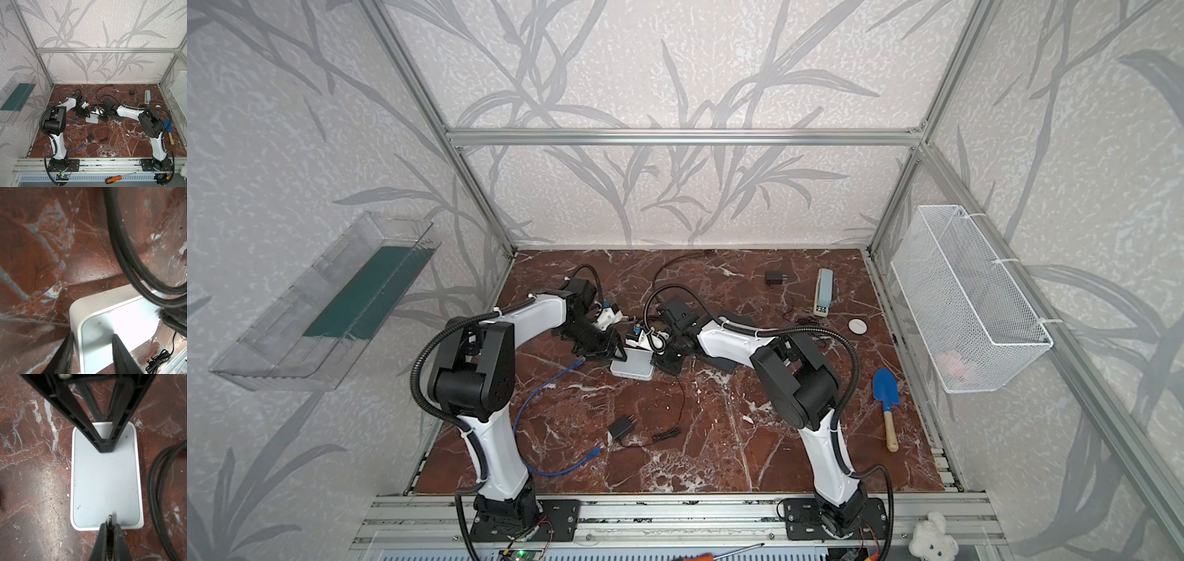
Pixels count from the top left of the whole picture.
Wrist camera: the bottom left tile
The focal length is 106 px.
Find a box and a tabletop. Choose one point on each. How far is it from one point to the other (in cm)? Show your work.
Box: pixel (105, 479), depth ≈ 10.6 cm
Tabletop: pixel (19, 487), depth ≈ 12.9 cm
Offset in the image plane ≈ 10.7 cm
Depth offset = 12.9 - 10.6 = 2.3 cm
Total distance = √(offset in the image plane² + depth offset²) = √(10.7² + 2.3²) = 10.9 cm
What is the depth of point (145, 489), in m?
0.13
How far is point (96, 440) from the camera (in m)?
0.10
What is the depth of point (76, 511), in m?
0.10
